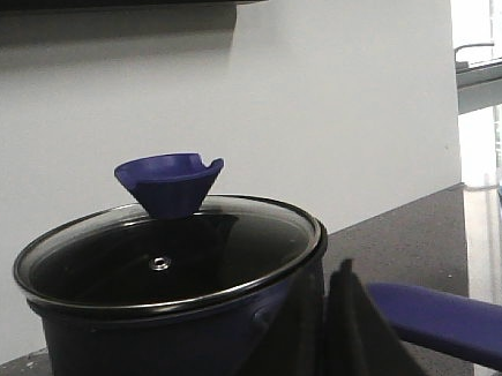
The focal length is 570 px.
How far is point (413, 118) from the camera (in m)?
0.84
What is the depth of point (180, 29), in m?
0.58
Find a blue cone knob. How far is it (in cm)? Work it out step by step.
Pixel: (171, 183)
Endpoints: (124, 186), (210, 186)
Size in the image = 210 − 124 = 86 px
Real size ≈ 4.6 cm
Depth = focal length × real size ÷ size in the image = 570 × 4.6 ÷ 86 = 30.5 cm
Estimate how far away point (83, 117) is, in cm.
52.4
